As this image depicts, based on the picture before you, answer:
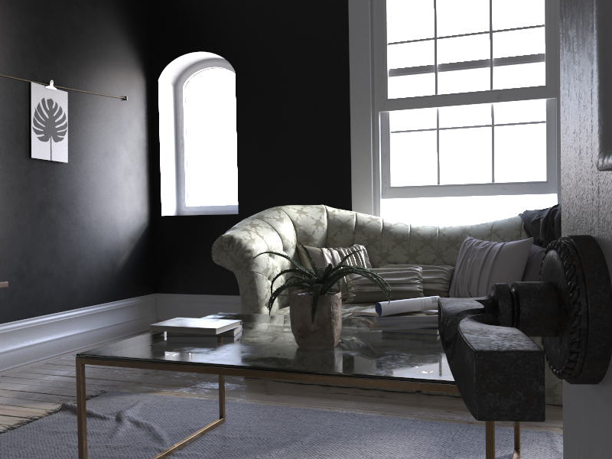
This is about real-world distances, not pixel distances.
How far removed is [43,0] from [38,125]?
980 mm

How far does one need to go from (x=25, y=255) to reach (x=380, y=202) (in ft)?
9.23

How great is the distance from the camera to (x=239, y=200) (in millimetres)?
6235

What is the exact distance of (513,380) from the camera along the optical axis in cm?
20

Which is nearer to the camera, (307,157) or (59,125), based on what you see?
(59,125)

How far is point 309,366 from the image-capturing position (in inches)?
85.1

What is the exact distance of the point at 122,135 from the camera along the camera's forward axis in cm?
611

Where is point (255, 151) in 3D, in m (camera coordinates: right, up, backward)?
(-0.46, 0.71, -6.17)

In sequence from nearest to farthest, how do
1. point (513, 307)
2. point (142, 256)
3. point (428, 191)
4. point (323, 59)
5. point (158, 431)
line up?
point (513, 307), point (158, 431), point (428, 191), point (323, 59), point (142, 256)

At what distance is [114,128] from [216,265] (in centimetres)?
155

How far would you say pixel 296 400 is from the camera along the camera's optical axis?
3.85 m

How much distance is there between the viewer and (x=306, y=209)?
5143 millimetres

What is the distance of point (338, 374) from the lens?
2060 mm

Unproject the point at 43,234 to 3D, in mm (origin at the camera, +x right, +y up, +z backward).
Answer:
(-2018, -38, -5158)

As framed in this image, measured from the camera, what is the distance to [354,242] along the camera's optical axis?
16.7 ft

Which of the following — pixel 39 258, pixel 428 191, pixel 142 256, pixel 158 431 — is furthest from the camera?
pixel 142 256

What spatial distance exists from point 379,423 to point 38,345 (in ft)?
9.55

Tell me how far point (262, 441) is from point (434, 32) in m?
3.68

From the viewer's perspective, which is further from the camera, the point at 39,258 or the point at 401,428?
the point at 39,258

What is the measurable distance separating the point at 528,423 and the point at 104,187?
4010mm

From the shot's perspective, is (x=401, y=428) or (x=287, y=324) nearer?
(x=287, y=324)

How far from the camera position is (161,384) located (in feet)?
14.0

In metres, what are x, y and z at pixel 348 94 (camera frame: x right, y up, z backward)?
(0.36, 1.16, -5.84)
